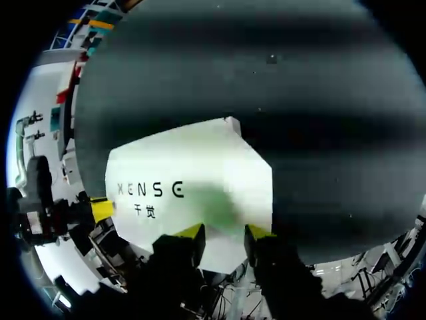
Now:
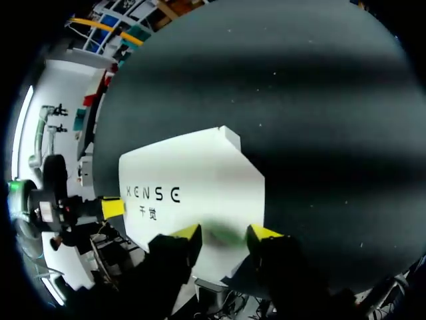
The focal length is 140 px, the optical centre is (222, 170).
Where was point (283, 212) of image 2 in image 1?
[284, 187]
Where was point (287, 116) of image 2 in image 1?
[286, 98]
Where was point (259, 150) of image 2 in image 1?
[260, 129]
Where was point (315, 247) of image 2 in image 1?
[313, 215]
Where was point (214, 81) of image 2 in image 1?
[205, 60]
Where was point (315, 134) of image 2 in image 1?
[311, 116]
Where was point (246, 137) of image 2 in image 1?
[245, 118]
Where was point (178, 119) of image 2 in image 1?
[168, 102]
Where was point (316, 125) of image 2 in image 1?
[313, 107]
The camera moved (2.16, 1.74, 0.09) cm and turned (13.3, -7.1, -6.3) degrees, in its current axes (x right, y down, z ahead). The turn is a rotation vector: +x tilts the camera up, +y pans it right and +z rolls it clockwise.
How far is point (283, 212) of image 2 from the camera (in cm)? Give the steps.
Match in image 1: (284, 187)
Lens distortion: too large to triangulate
Depth by eye: about 12.7 cm
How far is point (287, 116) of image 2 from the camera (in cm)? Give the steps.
Match in image 1: (286, 98)
Lens distortion: too large to triangulate
Depth by eye: about 12.5 cm
